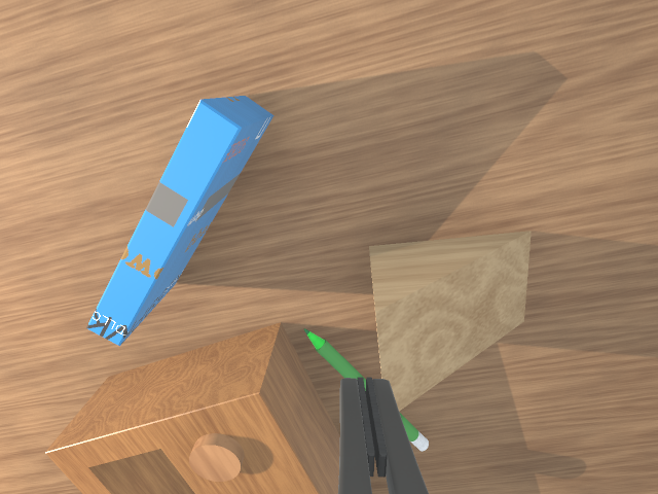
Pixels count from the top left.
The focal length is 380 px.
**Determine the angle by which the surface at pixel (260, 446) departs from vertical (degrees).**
90

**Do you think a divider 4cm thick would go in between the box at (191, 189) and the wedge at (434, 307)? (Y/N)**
Y

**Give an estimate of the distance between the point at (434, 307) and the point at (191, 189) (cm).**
12

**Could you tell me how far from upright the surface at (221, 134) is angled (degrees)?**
90

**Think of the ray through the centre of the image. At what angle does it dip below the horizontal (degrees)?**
67

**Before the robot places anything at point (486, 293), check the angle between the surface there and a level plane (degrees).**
38

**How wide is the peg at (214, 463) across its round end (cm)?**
3

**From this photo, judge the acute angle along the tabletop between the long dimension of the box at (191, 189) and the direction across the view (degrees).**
56

